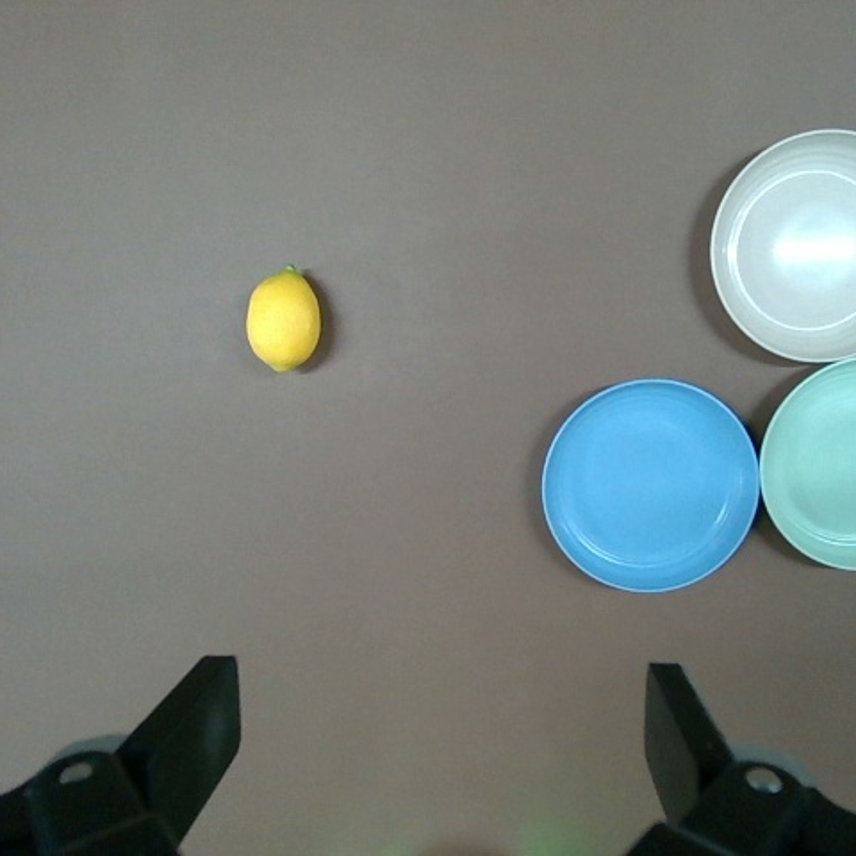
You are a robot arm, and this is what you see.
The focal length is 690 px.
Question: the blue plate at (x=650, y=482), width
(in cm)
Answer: 19.7 cm

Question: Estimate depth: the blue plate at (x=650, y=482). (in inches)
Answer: 25.5 in

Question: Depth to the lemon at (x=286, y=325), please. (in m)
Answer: 0.585 m

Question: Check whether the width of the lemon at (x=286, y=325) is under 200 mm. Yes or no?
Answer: yes

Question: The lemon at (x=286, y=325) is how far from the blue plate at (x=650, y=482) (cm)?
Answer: 35.6 cm

